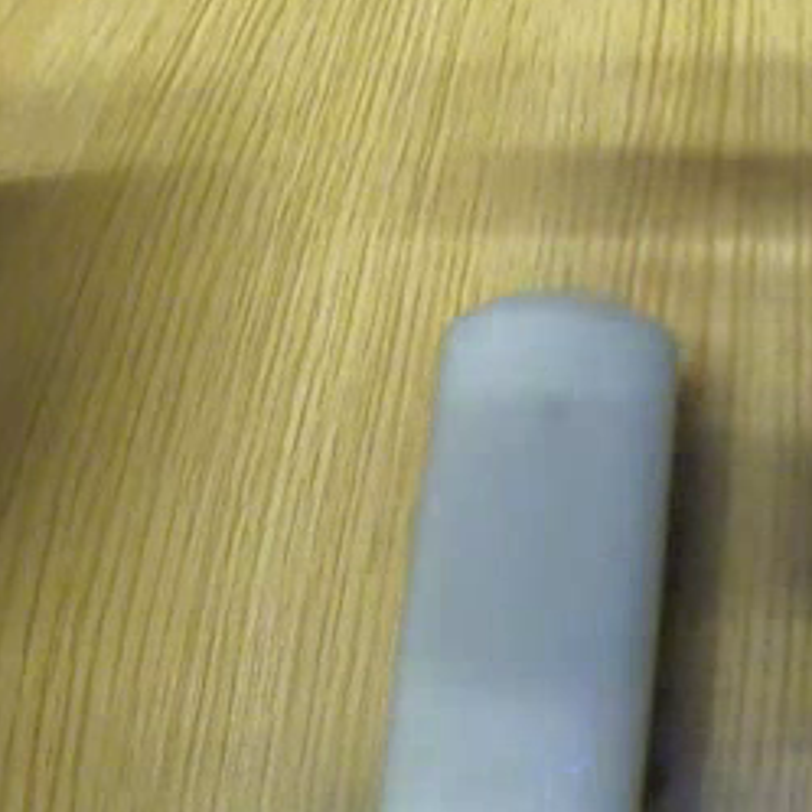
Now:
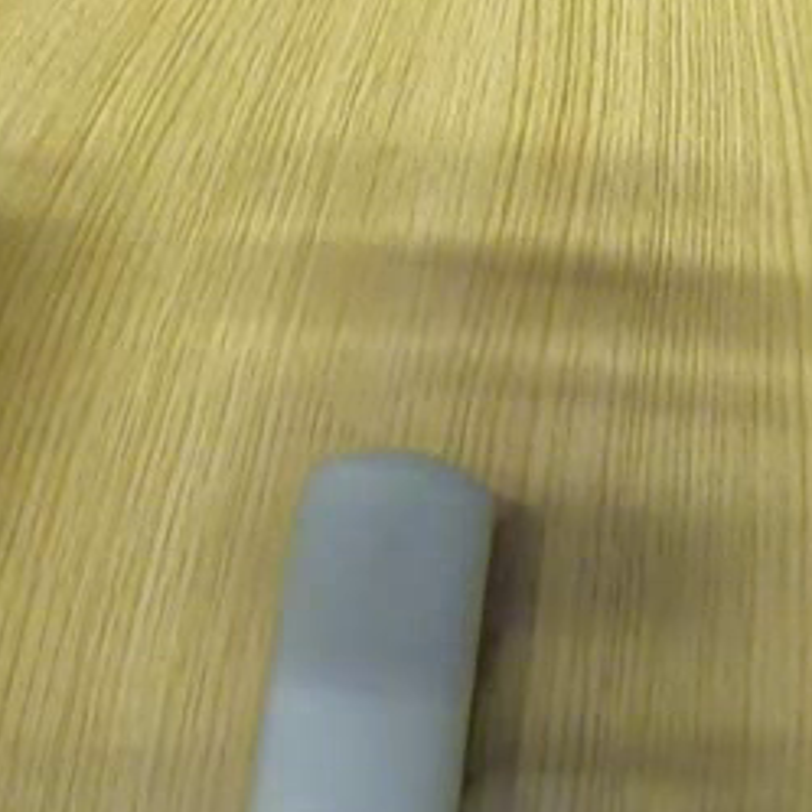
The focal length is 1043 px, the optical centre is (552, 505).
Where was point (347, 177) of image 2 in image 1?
[475, 72]
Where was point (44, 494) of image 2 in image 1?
[167, 441]
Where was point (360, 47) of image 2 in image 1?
out of view
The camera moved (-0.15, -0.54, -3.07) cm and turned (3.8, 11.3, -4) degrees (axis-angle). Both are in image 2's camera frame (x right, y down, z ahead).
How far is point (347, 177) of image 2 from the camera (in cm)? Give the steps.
Match in image 1: (475, 72)
Lens distortion: too large to triangulate
Depth ≈ 25.2 cm
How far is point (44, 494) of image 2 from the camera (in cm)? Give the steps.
Match in image 1: (167, 441)
Lens distortion: too large to triangulate
Depth ≈ 21.0 cm
